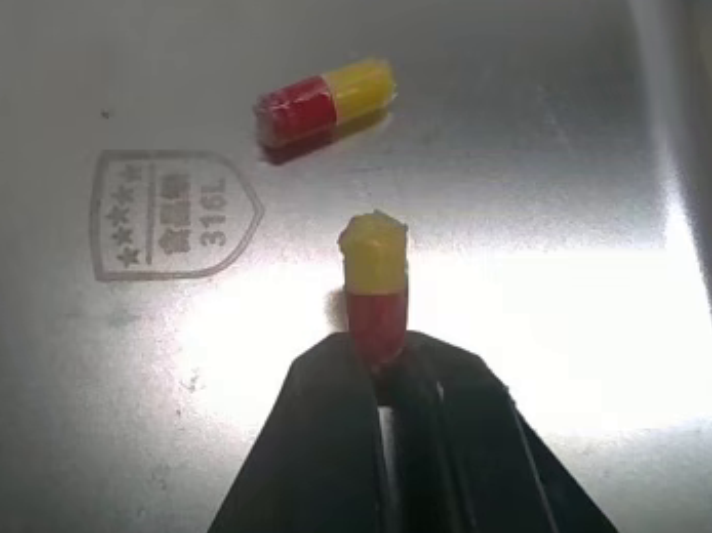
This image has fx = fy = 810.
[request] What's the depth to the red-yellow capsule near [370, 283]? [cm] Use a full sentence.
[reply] The red-yellow capsule near [370, 283] lies at roughly 9cm from the camera.
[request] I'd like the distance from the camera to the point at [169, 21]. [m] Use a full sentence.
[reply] Measured from the camera, the point at [169, 21] is 0.13m away.
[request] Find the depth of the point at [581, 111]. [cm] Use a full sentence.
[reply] The range from the camera to the point at [581, 111] is 12cm.
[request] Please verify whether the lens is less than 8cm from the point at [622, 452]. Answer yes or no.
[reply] No.
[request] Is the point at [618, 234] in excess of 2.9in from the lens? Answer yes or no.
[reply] Yes.
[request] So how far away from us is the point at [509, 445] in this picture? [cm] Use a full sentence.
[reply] Along the camera's viewing axis, the point at [509, 445] is 7cm out.
